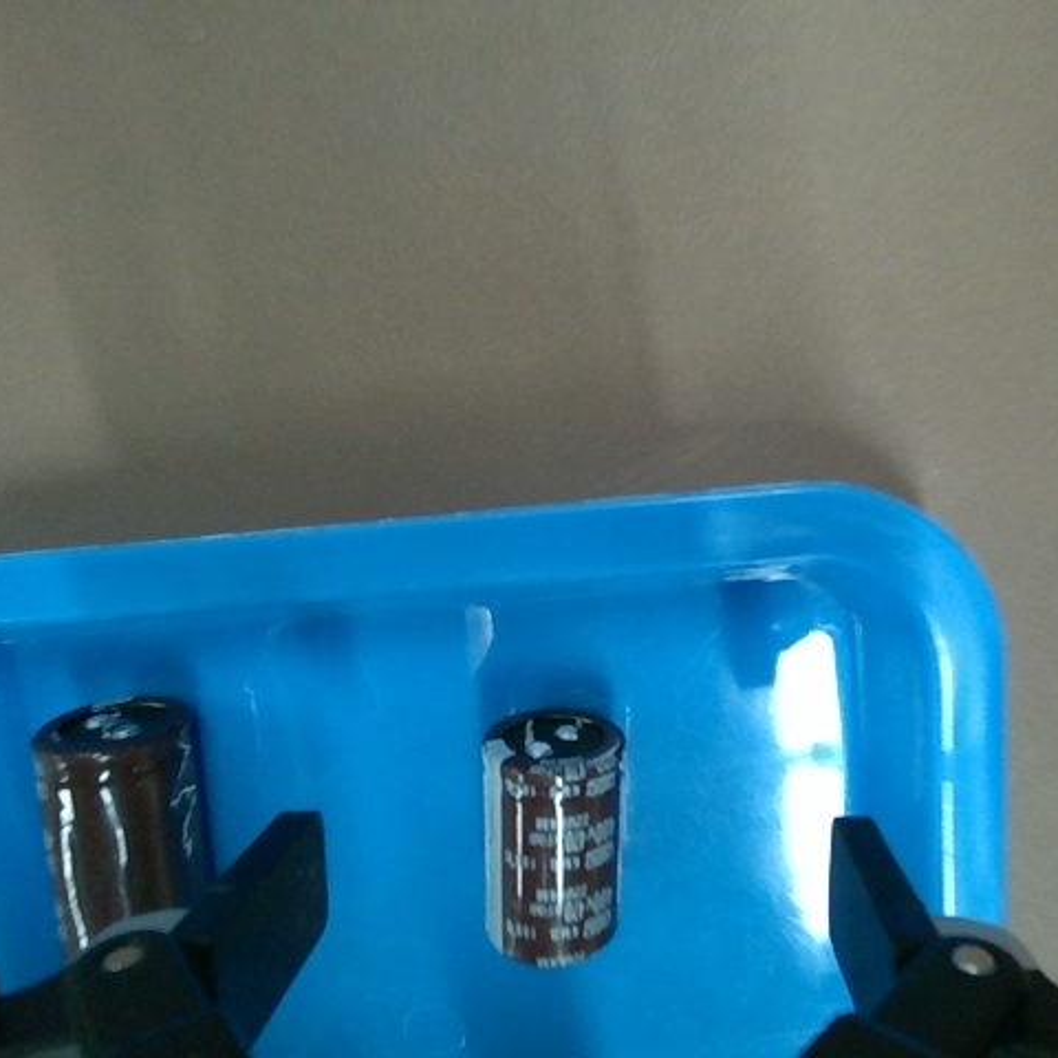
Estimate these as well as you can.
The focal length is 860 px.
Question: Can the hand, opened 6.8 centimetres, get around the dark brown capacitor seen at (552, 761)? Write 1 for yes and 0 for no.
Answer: 1

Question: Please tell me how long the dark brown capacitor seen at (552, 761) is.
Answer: 5.3 centimetres, roughly.

